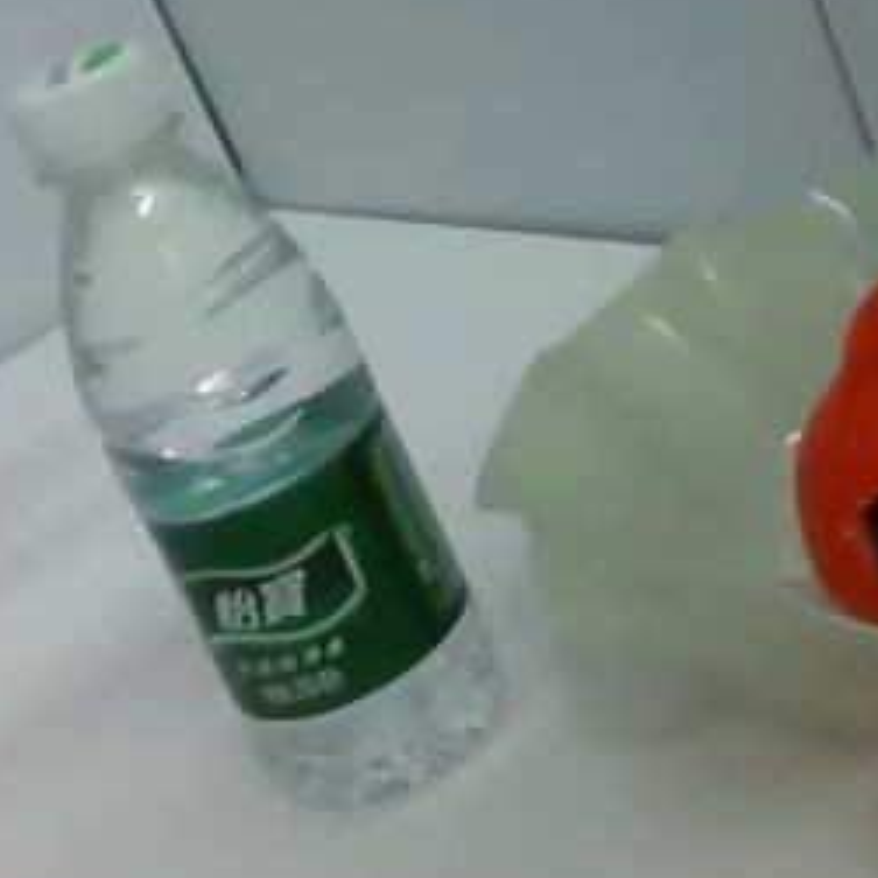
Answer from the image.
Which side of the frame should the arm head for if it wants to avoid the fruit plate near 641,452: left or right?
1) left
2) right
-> 1
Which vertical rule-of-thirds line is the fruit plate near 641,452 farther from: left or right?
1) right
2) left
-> 2
